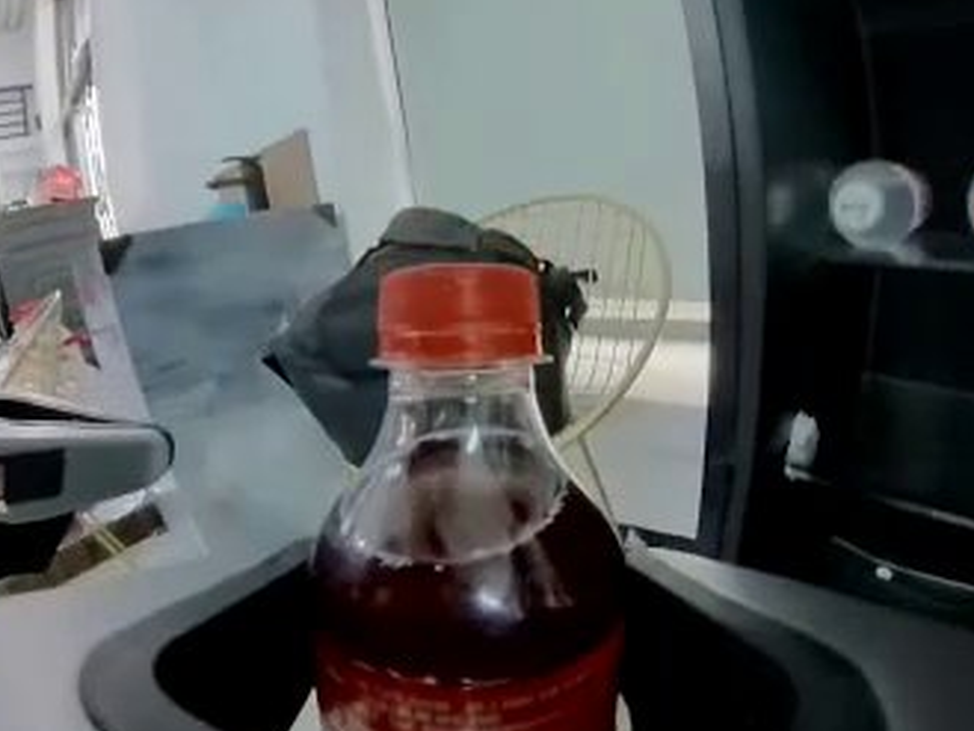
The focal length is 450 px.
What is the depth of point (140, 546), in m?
1.097
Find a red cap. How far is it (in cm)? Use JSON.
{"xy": [457, 312], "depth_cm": 8.5}
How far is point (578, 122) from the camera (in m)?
0.879
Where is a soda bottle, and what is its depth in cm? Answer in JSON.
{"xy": [463, 622], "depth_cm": 7.3}
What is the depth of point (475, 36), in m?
0.940
